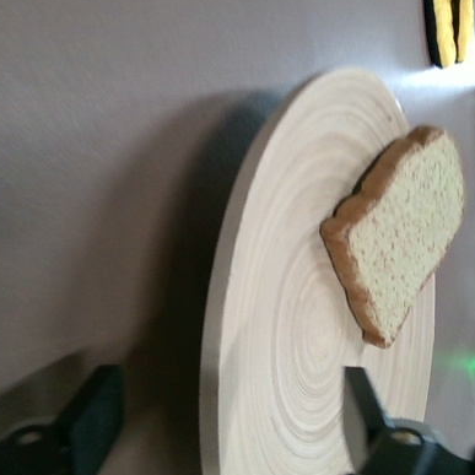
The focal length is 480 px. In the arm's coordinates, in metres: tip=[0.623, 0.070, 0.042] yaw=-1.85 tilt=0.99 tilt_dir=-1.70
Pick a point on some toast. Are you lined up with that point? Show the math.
Toast: pixel (401, 232)
Where the gripper would land if it went straight down: (220, 401)
Offset right in the image ≈ 0.197 m
Offset up in the image ≈ 0.061 m
Image right, in the arm's axes = (cos(yaw), sin(yaw)) = (cos(-1.85), sin(-1.85)) = (-0.276, -0.961)
Image up, in the arm's axes = (-sin(yaw), cos(yaw)) = (0.961, -0.276)
Move = offset right × image right + offset up × image up = 0.197 × (-0.276, -0.961) + 0.061 × (0.961, -0.276) = (0.004, -0.206) m
Goal = tip + move = (0.623, 0.070) + (0.004, -0.206) = (0.627, -0.136) m
Distance to move = √(0.004² + (-0.206)²) = 0.206 m
Lined up (within 0.02 m)? 0.206 ≥ 0.02, so no
